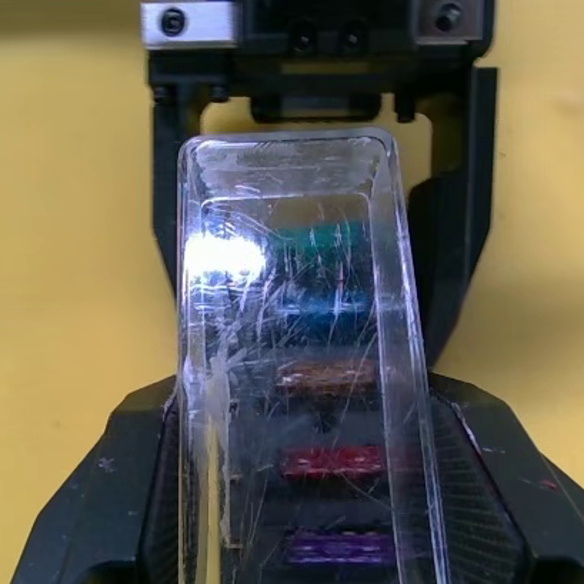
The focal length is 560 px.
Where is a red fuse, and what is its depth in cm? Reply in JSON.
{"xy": [304, 463], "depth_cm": 8.6}
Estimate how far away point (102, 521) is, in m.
0.06
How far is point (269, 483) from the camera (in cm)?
8.6
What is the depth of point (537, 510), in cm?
6.1
